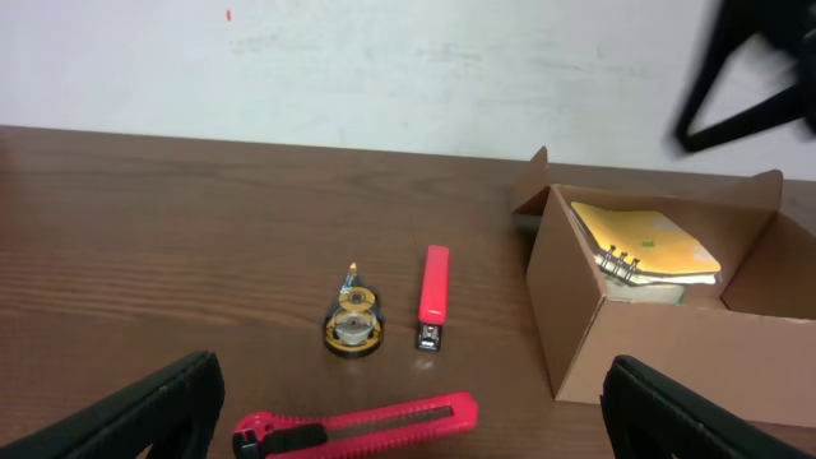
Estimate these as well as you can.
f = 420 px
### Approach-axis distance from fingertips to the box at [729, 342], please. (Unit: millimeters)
Approx. 114 millimeters.

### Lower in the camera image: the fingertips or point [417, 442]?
Point [417, 442].

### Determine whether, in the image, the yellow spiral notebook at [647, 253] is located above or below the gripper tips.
Above.

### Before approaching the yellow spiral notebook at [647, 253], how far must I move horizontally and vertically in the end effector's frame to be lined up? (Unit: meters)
0.161 meters right and 0.065 meters down.

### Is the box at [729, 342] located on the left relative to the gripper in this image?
No.

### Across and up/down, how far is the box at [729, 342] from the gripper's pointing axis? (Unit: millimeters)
185 millimeters right and 90 millimeters down.

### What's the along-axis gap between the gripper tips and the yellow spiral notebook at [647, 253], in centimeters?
Approx. 17.5 centimeters.

